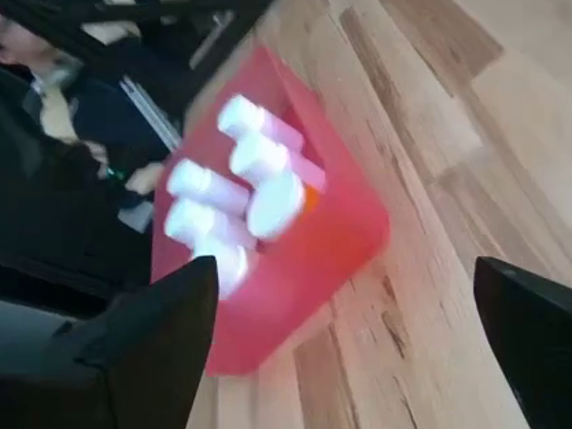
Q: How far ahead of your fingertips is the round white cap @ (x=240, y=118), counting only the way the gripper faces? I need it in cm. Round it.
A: 27 cm
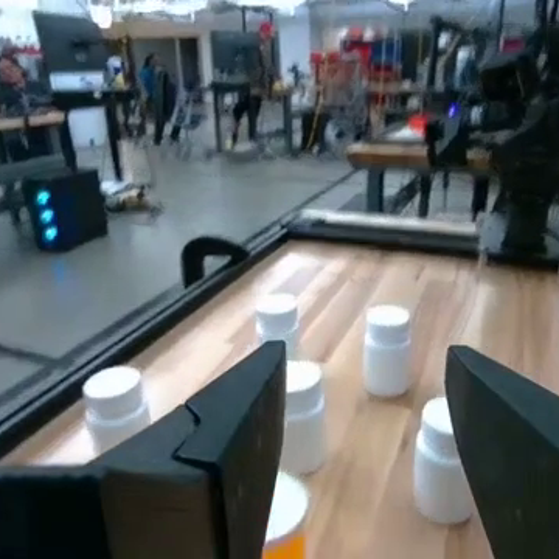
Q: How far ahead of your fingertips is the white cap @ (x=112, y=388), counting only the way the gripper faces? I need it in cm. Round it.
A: 19 cm
